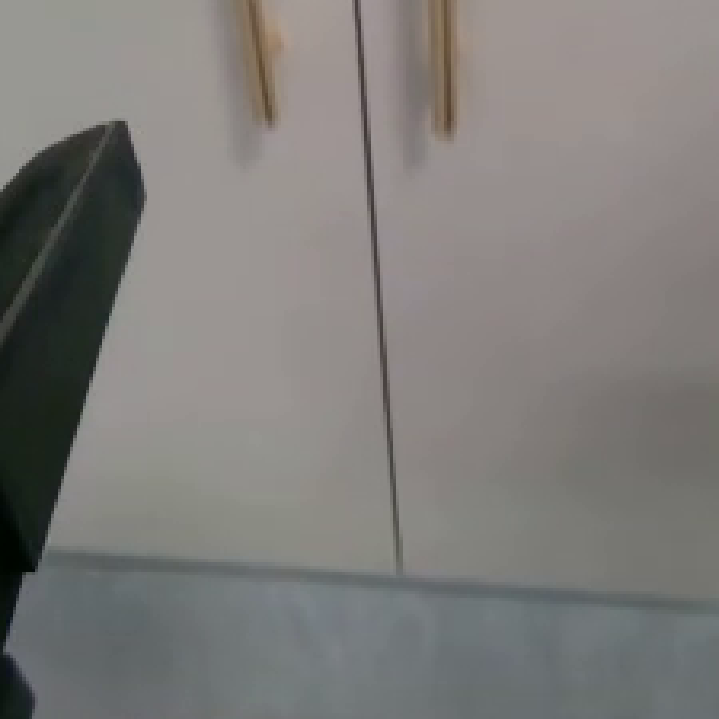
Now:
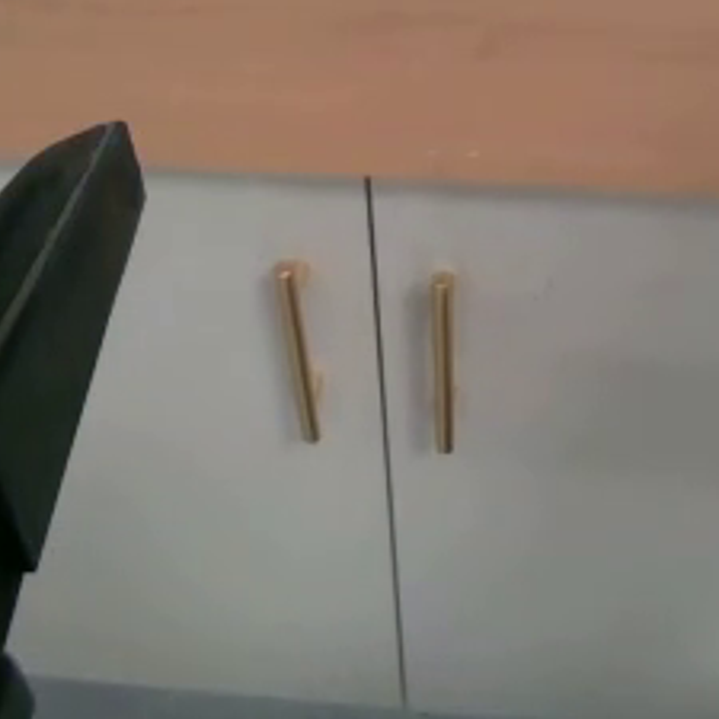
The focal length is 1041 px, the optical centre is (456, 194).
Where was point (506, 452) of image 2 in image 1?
[524, 149]
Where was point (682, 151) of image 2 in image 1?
out of view
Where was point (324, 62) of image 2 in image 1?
out of view
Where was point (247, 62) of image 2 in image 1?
out of view
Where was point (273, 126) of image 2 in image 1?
out of view
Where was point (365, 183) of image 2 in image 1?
out of view
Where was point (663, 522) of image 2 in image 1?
out of view
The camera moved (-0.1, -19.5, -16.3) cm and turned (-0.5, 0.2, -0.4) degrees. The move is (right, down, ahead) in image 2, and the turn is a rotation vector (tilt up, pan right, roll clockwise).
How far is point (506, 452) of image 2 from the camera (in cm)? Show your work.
Match in image 1: (524, 149)
Lens distortion: small
With the camera's turn undone = (524, 149) rotated by (0.5, -0.2, 0.4) degrees = (521, 140)
Shift in y = 140 - 452 = -312 px
Pixels from centre = 140 - 194 = -54 px
Depth = (focal length * move down - pixels from centre * move ahead) / shift = (1041 * (-19.5) - (-54) * (-16.3)) / (-312) = (-20299.5 - 880.2) / (-312) = -21179.7 / (-312) = 67.9 cm
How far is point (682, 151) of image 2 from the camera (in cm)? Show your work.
Match in image 1: out of view, so can't triangulate
Depth: about 50.1 cm
